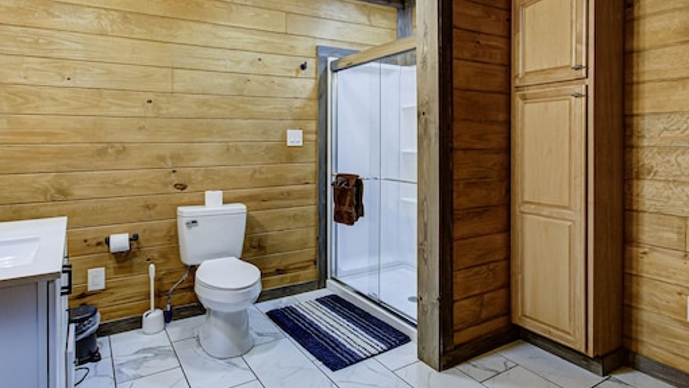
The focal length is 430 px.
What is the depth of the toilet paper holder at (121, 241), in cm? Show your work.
Edge pixels: (105, 242), (138, 239)
True size ≈ 20.9 cm
Size in the image = √((138 − 105)² + (242 − 239)²) = 33 px
Depth = focal length × true size / size in the image = 430 × 20.9 / 33 = 272.3 cm
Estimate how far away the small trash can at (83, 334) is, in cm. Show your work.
Edge pixels: (81, 304), (91, 362)
True size ≈ 30.9 cm
Size in the image = √((91 − 81)² + (362 − 304)²) = 59 px
Depth = focal length × true size / size in the image = 430 × 30.9 / 59 = 225.2 cm
